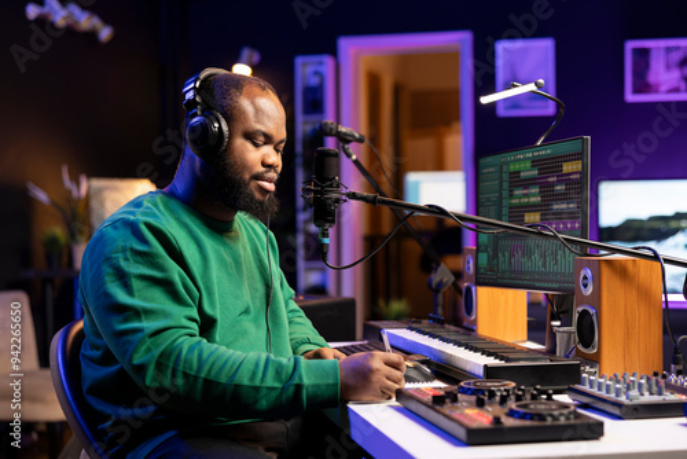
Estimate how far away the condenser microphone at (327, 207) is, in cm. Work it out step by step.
Opposite edges: (328, 148), (324, 254)
True span across the line of sight ≈ 21.3 cm
Span in pixels = √((328 − 324)² + (254 − 148)²) = 106 px
Focal length ≈ 710 px
Depth = focal length × true span ÷ span in pixels = 710 × 21.3 ÷ 106 = 142.7 cm
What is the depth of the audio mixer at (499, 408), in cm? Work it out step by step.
Opposite edges: (397, 392), (603, 434)
True span across the line of sight ≈ 30.5 cm
Span in pixels = √((603 − 397)² + (434 − 392)²) = 210 px
Depth = focal length × true span ÷ span in pixels = 710 × 30.5 ÷ 210 = 103.1 cm
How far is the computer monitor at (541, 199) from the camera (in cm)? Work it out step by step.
Opposite edges: (545, 142), (545, 291)
True span across the line of sight ≈ 37.3 cm
Span in pixels = 291 − 142 = 149 px
Depth = focal length × true span ÷ span in pixels = 710 × 37.3 ÷ 149 = 177.7 cm
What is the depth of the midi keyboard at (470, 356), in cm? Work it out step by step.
Opposite edges: (385, 331), (578, 383)
True span across the line of sight ≈ 39.1 cm
Span in pixels = √((578 − 385)² + (383 − 331)²) = 200 px
Depth = focal length × true span ÷ span in pixels = 710 × 39.1 ÷ 200 = 138.8 cm
